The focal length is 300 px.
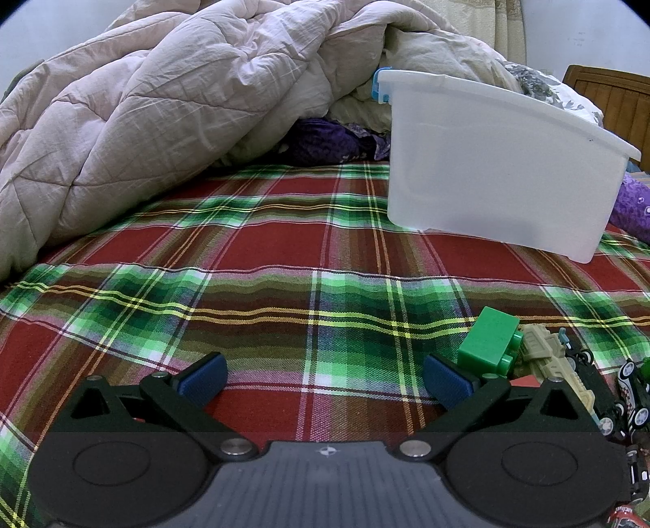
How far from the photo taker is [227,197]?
0.353 m

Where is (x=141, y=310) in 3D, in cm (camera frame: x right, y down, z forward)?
(-12.2, 1.6, 17.4)

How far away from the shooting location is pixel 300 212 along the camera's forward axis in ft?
0.964

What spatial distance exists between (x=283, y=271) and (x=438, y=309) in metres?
0.105

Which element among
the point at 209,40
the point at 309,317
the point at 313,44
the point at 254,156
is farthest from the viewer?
the point at 254,156

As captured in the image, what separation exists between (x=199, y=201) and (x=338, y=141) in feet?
0.809

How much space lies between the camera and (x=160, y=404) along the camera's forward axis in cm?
7.1

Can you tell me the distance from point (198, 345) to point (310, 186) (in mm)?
275

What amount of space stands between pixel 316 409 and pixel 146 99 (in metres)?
0.366

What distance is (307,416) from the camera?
0.117m

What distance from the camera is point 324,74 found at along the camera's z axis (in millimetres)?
411

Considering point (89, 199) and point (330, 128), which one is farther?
point (330, 128)

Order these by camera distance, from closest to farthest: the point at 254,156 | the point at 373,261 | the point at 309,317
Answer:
the point at 309,317, the point at 373,261, the point at 254,156

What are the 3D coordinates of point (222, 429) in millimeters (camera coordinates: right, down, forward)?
(-25, 35, 64)

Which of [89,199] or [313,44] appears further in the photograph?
[313,44]

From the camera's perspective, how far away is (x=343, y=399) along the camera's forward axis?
12.5cm

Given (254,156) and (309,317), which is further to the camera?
(254,156)

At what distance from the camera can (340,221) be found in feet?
0.903

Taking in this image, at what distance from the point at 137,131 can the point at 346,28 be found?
0.353m

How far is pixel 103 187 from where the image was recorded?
0.275m

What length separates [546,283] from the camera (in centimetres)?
19.4

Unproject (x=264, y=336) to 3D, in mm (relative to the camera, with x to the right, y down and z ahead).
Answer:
(-32, 27, 157)

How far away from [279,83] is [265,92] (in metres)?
0.030
